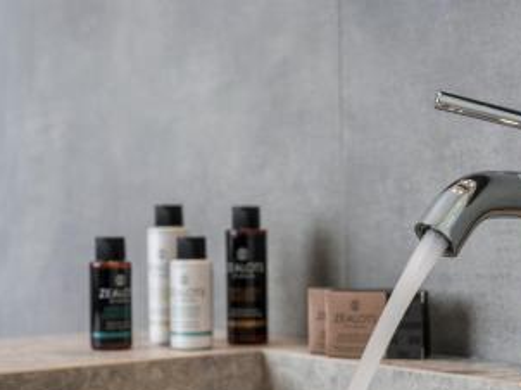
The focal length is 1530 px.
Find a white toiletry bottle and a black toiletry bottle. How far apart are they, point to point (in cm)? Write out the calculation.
White toiletry bottle: at (161, 268), depth ≈ 132.0 cm
Black toiletry bottle: at (245, 278), depth ≈ 127.6 cm
Offset across the image ≈ 7.9 cm
Depth offset = 132.0 − 127.6 = 4.4 cm
Straight-line distance = √(offset across the image² + depth offset²) = √(7.9² + 4.4²) = 9.0 cm
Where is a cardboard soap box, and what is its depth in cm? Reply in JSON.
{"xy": [351, 320], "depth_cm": 116.4}
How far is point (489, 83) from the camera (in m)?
1.17
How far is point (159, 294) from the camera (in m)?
1.32
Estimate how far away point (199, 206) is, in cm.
146.7
